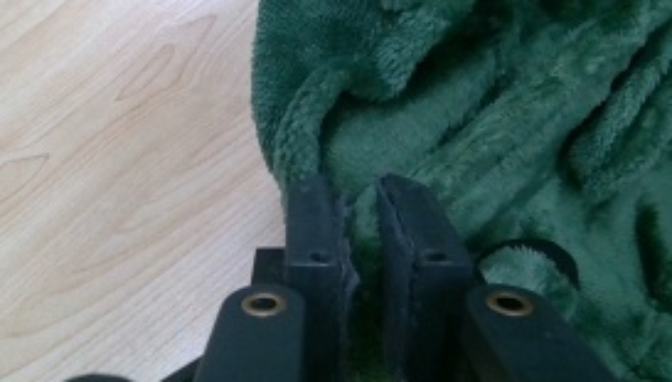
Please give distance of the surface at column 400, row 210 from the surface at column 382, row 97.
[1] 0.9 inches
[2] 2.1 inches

[1] 0.9 inches

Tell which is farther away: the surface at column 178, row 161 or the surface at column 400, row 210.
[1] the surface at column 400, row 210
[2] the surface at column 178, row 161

[2] the surface at column 178, row 161

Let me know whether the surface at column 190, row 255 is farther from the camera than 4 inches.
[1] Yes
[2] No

[1] Yes

